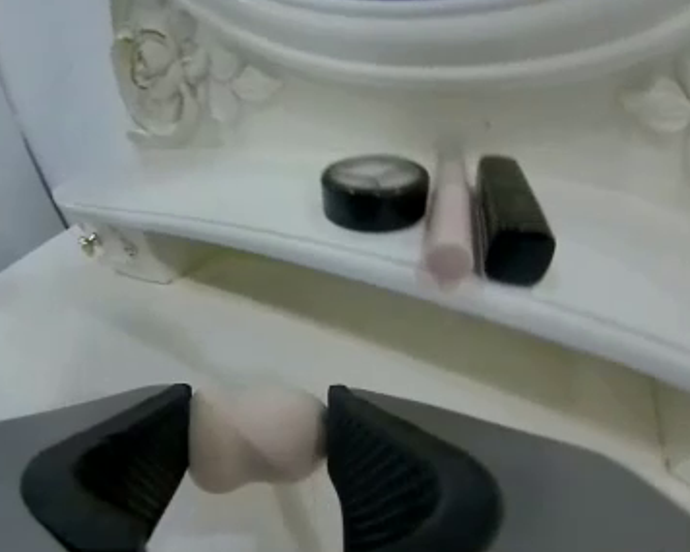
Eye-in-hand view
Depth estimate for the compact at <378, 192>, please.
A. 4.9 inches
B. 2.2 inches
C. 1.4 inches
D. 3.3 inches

A

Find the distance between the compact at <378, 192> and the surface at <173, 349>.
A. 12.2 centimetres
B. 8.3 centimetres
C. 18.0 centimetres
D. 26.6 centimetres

C

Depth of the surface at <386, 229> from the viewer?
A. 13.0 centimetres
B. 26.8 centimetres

A

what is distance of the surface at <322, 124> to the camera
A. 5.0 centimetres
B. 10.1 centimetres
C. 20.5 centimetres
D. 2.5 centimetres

C

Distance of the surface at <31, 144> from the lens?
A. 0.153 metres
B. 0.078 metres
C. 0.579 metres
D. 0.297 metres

C

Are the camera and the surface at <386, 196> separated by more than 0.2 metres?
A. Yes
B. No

B

